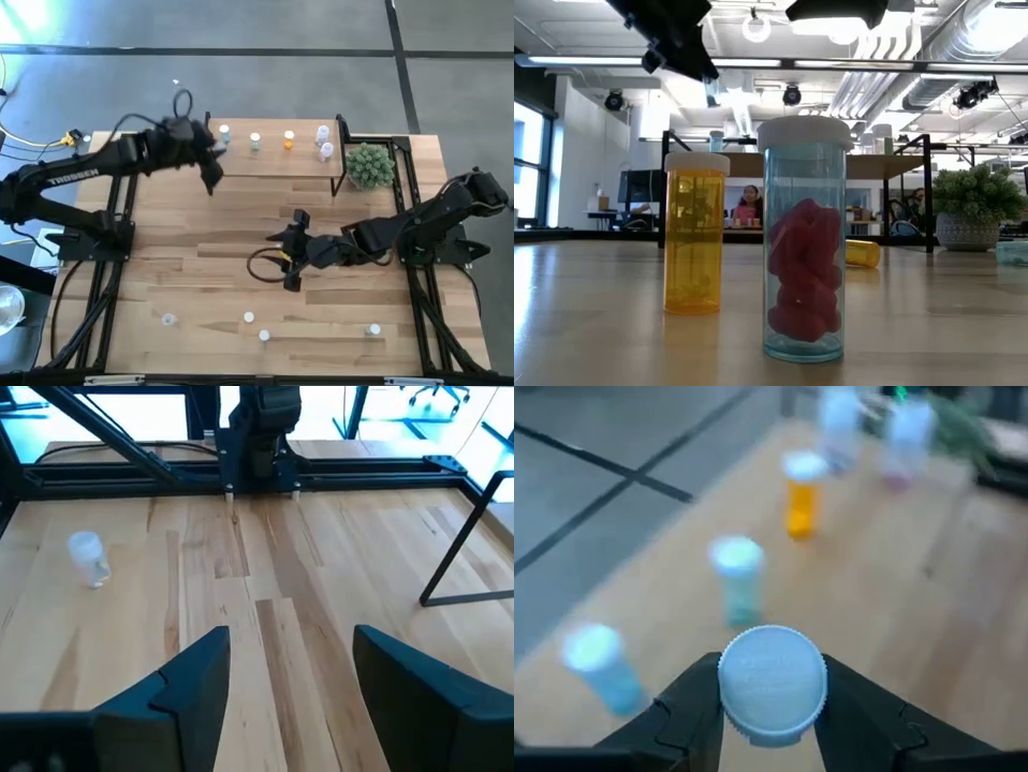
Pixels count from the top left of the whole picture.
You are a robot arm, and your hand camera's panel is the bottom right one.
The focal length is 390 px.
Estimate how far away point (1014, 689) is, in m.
0.373
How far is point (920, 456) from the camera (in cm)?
35.5
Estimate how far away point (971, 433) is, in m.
0.425
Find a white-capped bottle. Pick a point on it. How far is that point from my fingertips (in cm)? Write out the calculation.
Where the fingertips would meet: pixel (774, 672), depth: about 11.0 cm
White-capped bottle: pixel (771, 685), depth: about 9.1 cm
Forward = object depth - fingertip depth = 9.1 - 11.0 = -1.9 cm
Right of the fingertips: about -0.3 cm
Down from the fingertips: about 0.0 cm
Straight-line distance = sqrt(forward^2 + right^2 + down^2) = sqrt((-1.9)^2 + (-0.3)^2 + 0.0^2) = 1.9 cm
